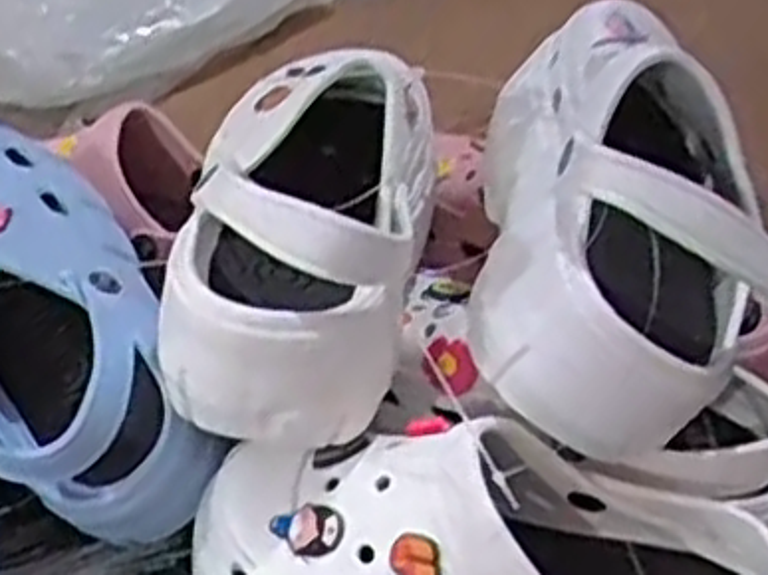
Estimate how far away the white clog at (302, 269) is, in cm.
52.4
